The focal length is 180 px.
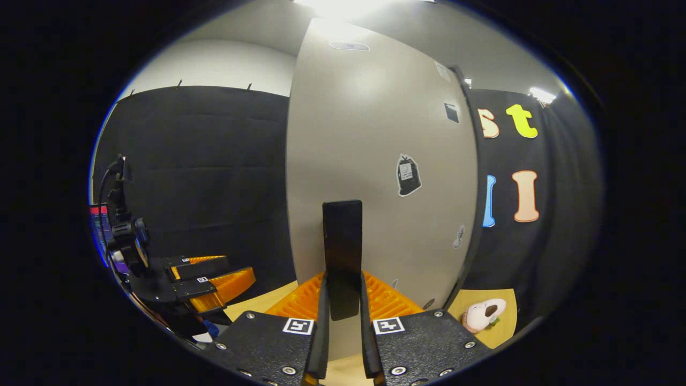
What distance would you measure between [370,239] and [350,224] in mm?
51

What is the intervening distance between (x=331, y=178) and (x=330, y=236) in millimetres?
61

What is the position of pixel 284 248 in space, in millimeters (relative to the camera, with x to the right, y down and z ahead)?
(-286, 284, 770)

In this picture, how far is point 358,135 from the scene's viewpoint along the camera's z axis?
163 millimetres

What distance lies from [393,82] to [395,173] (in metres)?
0.138

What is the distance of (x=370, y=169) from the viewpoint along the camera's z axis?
168mm

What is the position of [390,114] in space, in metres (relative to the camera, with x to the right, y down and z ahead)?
(0.054, -0.105, 0.168)

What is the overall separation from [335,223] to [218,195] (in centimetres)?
64.4

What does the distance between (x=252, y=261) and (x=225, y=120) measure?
2.303 feet

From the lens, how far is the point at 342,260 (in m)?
0.134

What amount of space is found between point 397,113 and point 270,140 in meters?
0.656

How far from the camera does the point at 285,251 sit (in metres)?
0.771

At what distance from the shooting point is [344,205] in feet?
0.433

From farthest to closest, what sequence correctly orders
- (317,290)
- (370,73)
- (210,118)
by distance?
(210,118) → (370,73) → (317,290)

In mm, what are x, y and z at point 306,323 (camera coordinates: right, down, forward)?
(-18, 71, 62)

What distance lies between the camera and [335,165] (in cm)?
15.9

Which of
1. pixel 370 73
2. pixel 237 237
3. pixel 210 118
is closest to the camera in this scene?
pixel 370 73

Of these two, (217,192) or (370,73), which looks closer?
(370,73)

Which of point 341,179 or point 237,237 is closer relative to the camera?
point 341,179

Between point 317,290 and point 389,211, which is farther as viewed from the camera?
point 389,211

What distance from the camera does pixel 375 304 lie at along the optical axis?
0.299 feet

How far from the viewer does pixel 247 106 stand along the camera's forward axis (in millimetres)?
568

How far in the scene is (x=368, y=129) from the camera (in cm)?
16.5
